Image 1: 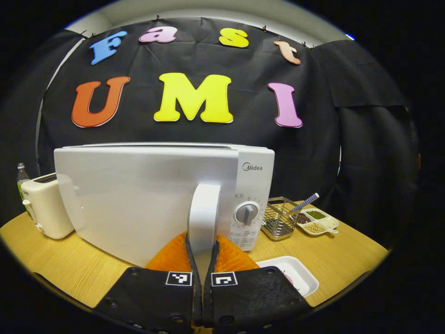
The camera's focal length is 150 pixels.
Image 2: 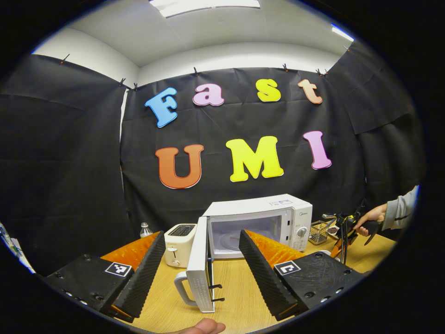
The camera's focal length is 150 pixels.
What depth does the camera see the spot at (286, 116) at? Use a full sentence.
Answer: The camera is separated from the spot at (286, 116) by 0.966 m.
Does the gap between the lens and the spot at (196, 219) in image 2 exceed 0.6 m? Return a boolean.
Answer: true
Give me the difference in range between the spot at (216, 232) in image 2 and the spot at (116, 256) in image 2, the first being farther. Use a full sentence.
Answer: Seen from the camera, the spot at (216, 232) in image 2 lies further off than the spot at (116, 256) in image 2 by about 0.491 m.
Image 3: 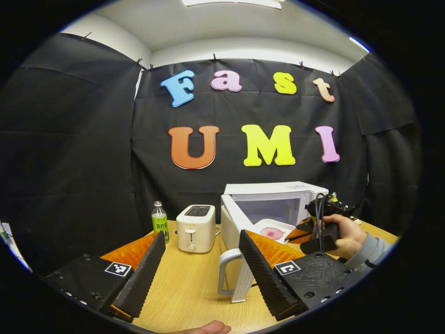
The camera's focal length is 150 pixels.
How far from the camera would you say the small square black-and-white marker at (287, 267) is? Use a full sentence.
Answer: The picture puts the small square black-and-white marker at (287, 267) at a depth of 0.067 m.
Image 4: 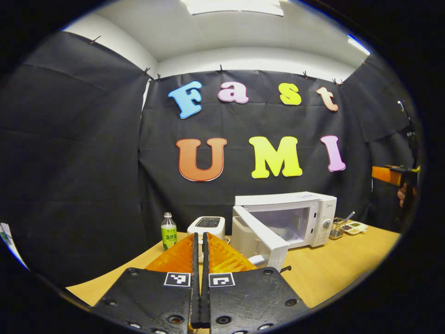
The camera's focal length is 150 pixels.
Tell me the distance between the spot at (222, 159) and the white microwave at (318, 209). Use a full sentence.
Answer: From the spot at (222, 159) to the white microwave at (318, 209) it is 0.644 m.
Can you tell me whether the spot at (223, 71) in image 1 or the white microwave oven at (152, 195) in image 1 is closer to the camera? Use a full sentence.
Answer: Looking at the spot at (223, 71) in image 1 and the white microwave oven at (152, 195) in image 1, the camera sits closer to the white microwave oven at (152, 195) in image 1.
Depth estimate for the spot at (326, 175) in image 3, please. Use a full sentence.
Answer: The scene depth at the spot at (326, 175) in image 3 is 0.881 m.
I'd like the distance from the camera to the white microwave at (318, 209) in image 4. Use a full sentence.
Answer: From where the picture was taken, the white microwave at (318, 209) in image 4 is about 0.472 m away.
